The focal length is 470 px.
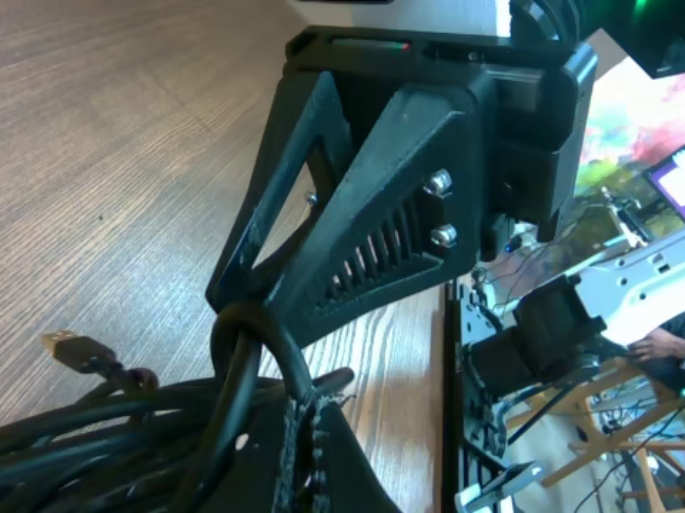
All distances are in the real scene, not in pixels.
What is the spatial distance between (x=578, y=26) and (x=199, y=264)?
0.954 ft

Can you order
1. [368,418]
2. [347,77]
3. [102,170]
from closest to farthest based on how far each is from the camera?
1. [347,77]
2. [102,170]
3. [368,418]

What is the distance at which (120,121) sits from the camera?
38.7 centimetres

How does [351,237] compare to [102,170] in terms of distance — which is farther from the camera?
[102,170]

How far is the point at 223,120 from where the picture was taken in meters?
0.489

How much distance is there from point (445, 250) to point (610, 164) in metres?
2.556

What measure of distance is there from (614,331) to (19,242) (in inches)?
18.16

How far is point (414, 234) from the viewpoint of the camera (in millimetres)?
145

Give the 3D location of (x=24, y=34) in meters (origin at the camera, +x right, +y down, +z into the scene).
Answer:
(-0.265, -0.185, 0.364)

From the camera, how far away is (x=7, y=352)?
0.238 metres

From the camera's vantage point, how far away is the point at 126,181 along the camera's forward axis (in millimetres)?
356

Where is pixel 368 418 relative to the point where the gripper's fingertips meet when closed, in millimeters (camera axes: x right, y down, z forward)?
(30, 106, 309)

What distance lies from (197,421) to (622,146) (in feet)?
8.506

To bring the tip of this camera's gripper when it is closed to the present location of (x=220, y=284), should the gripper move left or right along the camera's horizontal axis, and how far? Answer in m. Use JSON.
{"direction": "left", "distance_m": 0.027}

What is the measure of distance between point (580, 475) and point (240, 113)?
2346mm

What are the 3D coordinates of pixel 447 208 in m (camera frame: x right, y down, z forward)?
(0.030, -0.014, 0.137)

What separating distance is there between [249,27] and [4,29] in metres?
0.361

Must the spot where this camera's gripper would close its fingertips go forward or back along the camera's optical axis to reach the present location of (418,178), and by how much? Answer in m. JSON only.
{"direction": "forward", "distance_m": 0.029}

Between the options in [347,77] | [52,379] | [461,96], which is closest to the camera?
[461,96]

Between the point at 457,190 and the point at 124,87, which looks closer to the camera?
the point at 457,190

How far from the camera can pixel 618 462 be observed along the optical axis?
214.7 centimetres

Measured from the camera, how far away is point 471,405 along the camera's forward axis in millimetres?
471

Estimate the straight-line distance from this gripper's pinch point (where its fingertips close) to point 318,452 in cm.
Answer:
2.6

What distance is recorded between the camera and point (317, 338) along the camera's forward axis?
0.429 feet

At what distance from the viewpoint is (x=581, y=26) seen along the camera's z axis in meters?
0.180

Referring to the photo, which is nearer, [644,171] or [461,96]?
[461,96]

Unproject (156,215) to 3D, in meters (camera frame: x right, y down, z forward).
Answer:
(-0.149, -0.033, 0.360)
